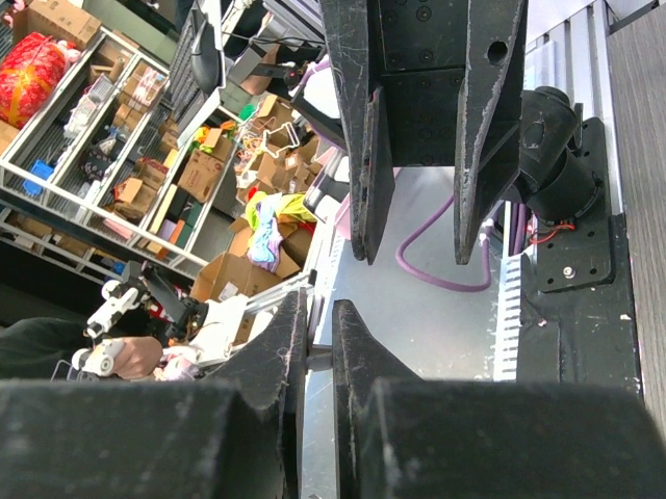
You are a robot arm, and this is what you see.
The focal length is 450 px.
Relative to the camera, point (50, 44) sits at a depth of 3.52 meters.
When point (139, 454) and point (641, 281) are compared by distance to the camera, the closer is point (139, 454).
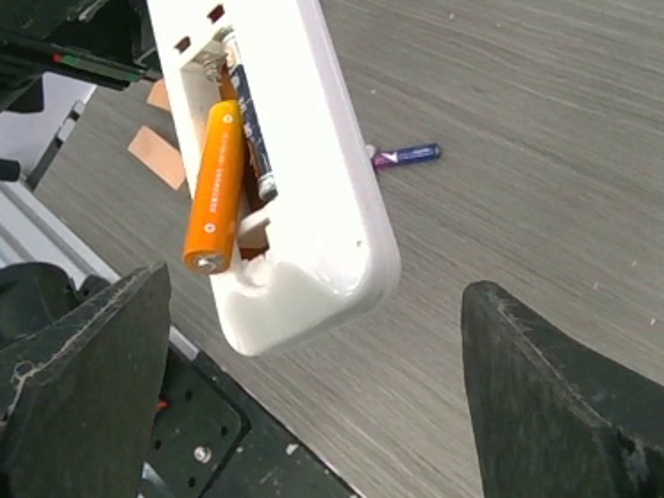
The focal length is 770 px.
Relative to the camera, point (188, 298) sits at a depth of 0.59 meters.
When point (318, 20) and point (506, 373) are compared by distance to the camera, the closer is point (506, 373).
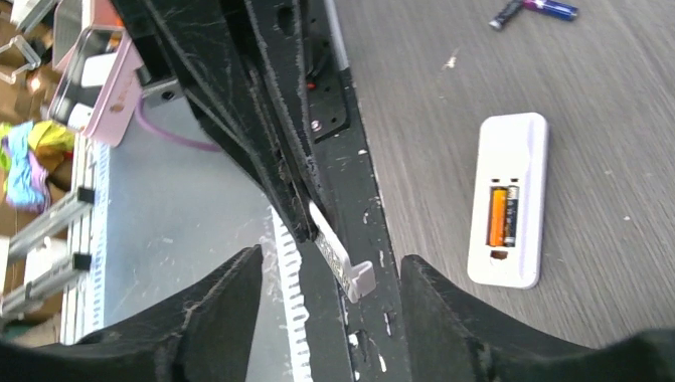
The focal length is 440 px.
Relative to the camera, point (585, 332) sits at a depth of 0.28 meters.
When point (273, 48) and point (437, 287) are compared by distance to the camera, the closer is point (437, 287).
